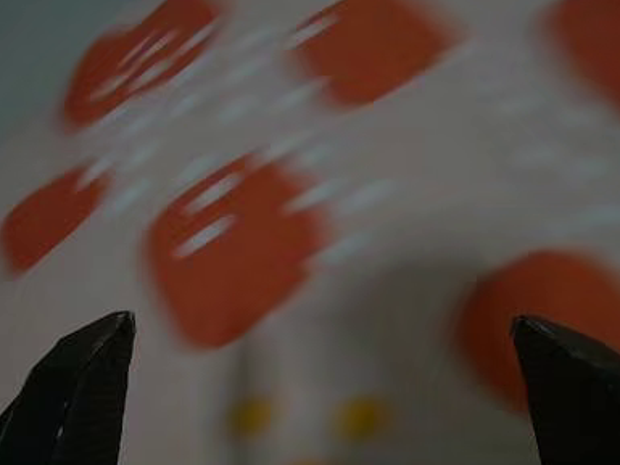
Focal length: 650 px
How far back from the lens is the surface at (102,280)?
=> 23.0 cm
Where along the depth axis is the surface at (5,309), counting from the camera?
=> 24.2 cm
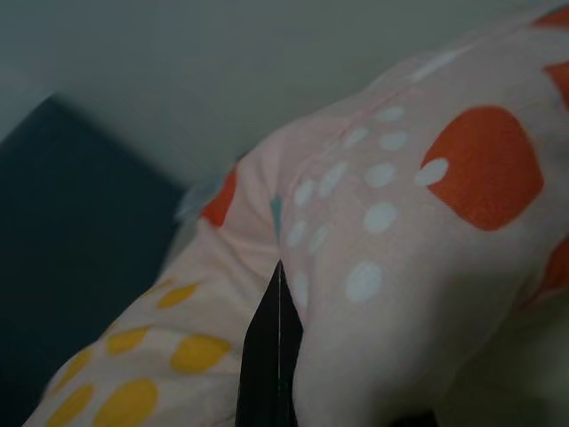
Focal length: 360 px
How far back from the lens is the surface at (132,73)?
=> 86.6 cm
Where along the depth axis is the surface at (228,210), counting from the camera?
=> 13.6 cm
